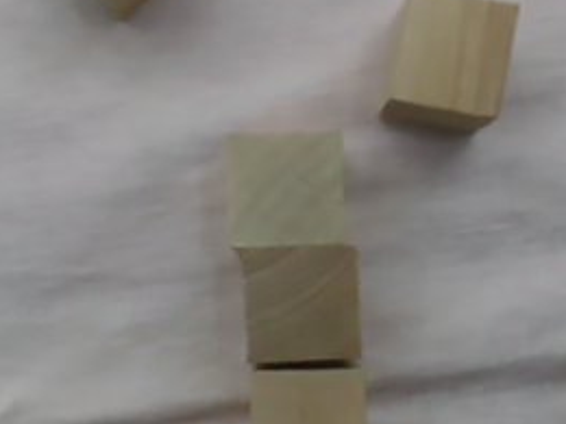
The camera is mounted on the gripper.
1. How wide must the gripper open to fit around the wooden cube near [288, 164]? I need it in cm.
Looks like 2.9 centimeters.
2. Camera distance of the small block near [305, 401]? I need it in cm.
That's 25.5 centimeters.
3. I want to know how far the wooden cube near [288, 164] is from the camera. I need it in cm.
Maybe 25.3 centimeters.
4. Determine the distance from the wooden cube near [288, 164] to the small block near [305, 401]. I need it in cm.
6.2 centimeters or so.
